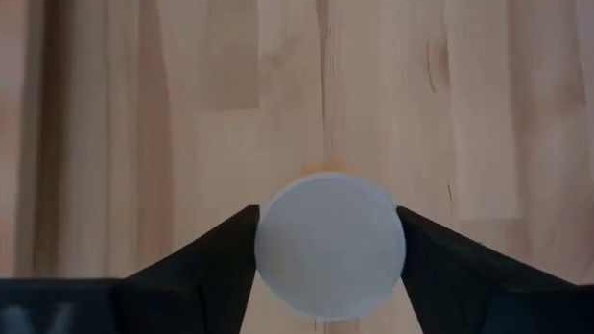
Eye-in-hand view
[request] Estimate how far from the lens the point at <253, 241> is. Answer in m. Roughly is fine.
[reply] 0.09
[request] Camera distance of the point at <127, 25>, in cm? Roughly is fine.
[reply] 24
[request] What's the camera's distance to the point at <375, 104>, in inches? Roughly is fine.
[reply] 9
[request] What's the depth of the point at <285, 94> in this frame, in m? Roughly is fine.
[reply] 0.23
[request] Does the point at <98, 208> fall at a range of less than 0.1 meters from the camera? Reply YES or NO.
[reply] NO
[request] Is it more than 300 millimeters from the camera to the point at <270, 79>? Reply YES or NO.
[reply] NO
